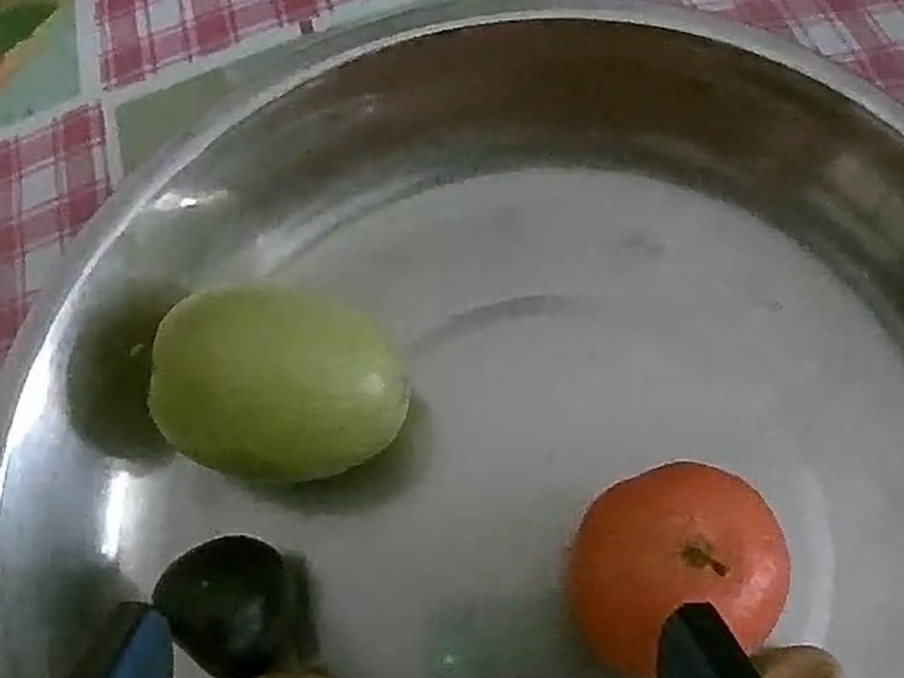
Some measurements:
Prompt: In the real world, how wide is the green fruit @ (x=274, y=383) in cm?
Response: 4.9 centimeters

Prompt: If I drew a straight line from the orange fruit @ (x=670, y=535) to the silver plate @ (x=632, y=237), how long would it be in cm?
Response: 7.6 centimeters

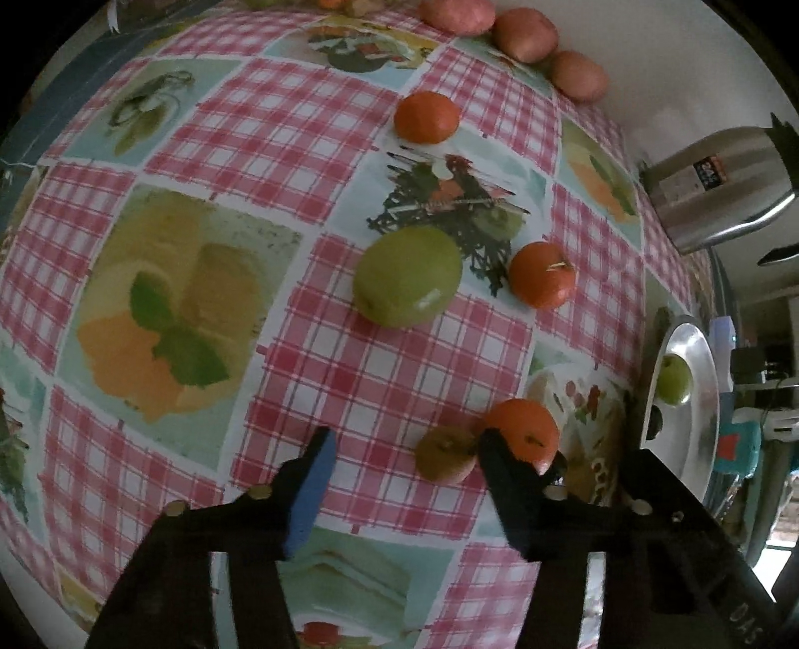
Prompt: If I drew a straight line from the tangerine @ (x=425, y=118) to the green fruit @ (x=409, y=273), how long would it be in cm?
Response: 10.0 centimeters

